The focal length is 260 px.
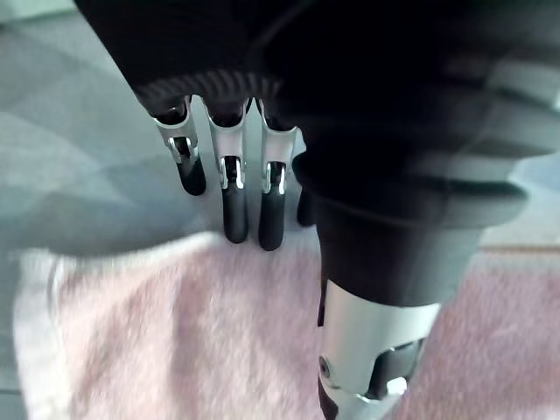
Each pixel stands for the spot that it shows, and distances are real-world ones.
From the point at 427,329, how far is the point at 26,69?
7.81 inches

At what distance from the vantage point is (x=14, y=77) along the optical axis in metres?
0.127

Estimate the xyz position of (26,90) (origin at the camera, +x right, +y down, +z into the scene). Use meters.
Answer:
(-0.127, -0.063, 0.128)

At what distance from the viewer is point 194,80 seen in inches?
2.77

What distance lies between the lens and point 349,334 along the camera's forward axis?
0.063 m

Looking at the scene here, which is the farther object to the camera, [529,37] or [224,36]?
[224,36]

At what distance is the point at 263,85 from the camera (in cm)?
6.9

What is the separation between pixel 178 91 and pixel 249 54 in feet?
0.096

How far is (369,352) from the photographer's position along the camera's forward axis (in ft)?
0.204

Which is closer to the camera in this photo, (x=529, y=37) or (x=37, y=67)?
(x=529, y=37)

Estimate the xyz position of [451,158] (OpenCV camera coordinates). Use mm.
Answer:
(29, -10, 46)

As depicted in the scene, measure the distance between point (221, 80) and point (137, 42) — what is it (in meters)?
0.020

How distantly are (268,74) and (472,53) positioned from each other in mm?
42

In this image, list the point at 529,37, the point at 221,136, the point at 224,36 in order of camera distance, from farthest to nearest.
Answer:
the point at 221,136 > the point at 224,36 > the point at 529,37

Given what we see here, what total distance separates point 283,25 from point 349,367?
7.9 centimetres

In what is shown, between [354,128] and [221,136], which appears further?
[221,136]

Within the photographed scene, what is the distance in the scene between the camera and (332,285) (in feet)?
0.211

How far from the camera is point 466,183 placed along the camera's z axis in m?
0.047

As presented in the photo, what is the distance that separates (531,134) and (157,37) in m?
0.078

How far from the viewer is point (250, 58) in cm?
6.2

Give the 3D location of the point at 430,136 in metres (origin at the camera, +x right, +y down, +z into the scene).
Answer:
(0.024, -0.014, 0.044)

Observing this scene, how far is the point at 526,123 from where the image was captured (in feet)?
0.148

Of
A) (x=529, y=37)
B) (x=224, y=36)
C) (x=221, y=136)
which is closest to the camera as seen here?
(x=529, y=37)
